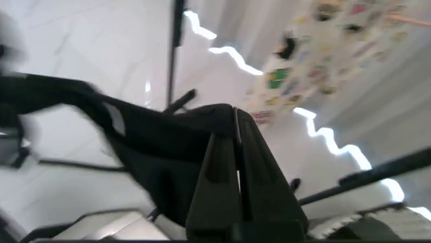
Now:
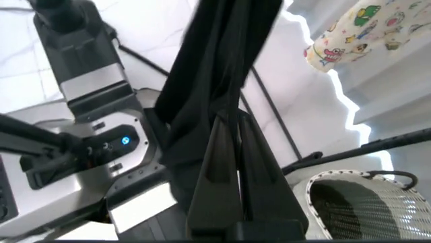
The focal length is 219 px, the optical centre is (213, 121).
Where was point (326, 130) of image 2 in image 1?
[293, 152]
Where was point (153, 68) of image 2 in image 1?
[89, 170]
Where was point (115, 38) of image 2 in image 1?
[30, 154]
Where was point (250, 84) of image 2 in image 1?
hidden
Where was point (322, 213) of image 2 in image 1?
out of view
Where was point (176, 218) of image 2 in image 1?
out of view
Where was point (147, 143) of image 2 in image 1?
out of view
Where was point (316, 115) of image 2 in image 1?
[277, 141]
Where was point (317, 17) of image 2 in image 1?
[239, 46]
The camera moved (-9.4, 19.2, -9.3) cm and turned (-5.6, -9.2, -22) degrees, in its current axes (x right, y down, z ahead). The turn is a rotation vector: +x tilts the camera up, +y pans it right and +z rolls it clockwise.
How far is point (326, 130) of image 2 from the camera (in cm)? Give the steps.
Match in image 1: (293, 152)
Lens distortion: small
With the camera's turn undone = (293, 152) rotated by (5.6, 9.2, 22) degrees = (318, 168)
Shift in y = 168 − 130 = 38 px
Pixels from centre = 168 − 121 = 47 px
Depth = (focal length × move down − pixels from centre × move ahead) / shift = (219 × 19.2 − 47 × (-9.3)) / 38 = (4204.8 − (-437.1)) / 38 = 4641.9 / 38 = 122.2 cm
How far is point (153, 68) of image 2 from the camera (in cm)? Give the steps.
Match in image 1: (89, 170)
Lens distortion: small
With the camera's turn undone = (89, 170) rotated by (5.6, 9.2, 22) degrees = (127, 106)
Shift in y = 106 − 68 = 38 px
Pixels from centre = 106 − 121 = -15 px
Depth = (focal length × move down − pixels from centre × move ahead) / shift = (219 × 19.2 − (-15) × (-9.3)) / 38 = (4204.8 − 139.5) / 38 = 4065.3 / 38 = 107.0 cm
